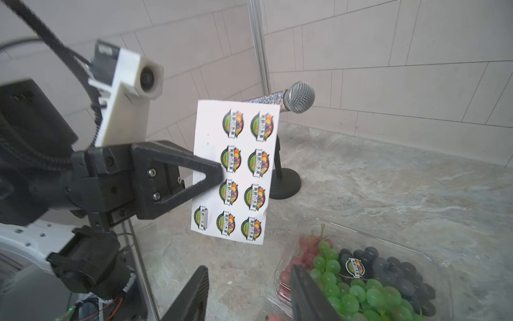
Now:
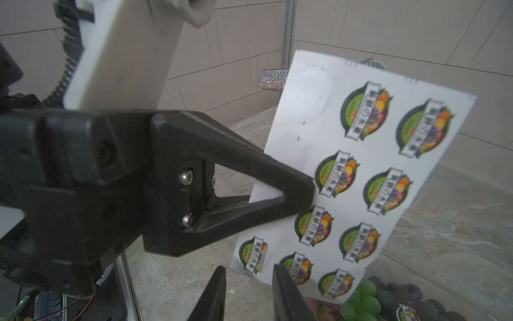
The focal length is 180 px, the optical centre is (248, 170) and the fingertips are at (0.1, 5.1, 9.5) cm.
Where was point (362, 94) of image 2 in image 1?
[230, 115]
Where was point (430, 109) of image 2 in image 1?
[261, 115]
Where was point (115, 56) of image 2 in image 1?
[117, 119]
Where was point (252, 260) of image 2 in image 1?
[201, 221]
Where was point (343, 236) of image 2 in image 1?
[245, 195]
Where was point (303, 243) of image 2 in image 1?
[226, 204]
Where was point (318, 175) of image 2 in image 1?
[223, 161]
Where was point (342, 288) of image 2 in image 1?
[256, 231]
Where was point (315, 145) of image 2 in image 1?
[216, 145]
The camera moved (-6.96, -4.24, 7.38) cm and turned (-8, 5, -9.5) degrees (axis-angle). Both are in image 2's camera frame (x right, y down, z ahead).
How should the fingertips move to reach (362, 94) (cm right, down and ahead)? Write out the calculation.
Same point in image 1: (230, 115)
Lens distortion: small
Corrected for the turn = (230, 115) rotated by (8, -5, 9.5) degrees = (225, 82)
Disparity in x = 225 - 362 = -137 px
Pixels from centre = 225 - 248 = -23 px
Depth = (focal length * move right - pixels from centre * move ahead) / disparity = (180 * (-6.96) - (-23) * 7.38) / (-137) = (-1252.8 - (-169.74)) / (-137) = -1083.06 / (-137) = 7.9 cm
Right of the camera: about 5.0 cm
Down from the camera: about -3.1 cm
From the fingertips = (right, down, depth) - fingertips = (5.0, -3.1, 7.9) - (0.1, 5.1, 9.5) = (4.9, -8.2, -1.6) cm
If I closed now, would that point be between the fingertips? no
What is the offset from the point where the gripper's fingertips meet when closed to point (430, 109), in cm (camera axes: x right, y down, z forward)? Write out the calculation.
Same point in image 1: (261, 115)
Lens distortion: small
Corrected for the turn = (261, 115) rotated by (8, -5, 9.5) degrees = (257, 88)
Disparity in x = 257 - 430 = -173 px
Pixels from centre = 257 - 248 = 9 px
Depth = (focal length * move right - pixels from centre * move ahead) / disparity = (180 * (-6.96) - 9 * 7.38) / (-173) = (-1252.8 - 66.42) / (-173) = -1319.22 / (-173) = 7.6 cm
Right of the camera: about 7.7 cm
Down from the camera: about -2.4 cm
From the fingertips = (right, down, depth) - fingertips = (7.7, -2.4, 7.6) - (0.1, 5.1, 9.5) = (7.6, -7.5, -1.9) cm
If I closed now, would that point be between the fingertips? no
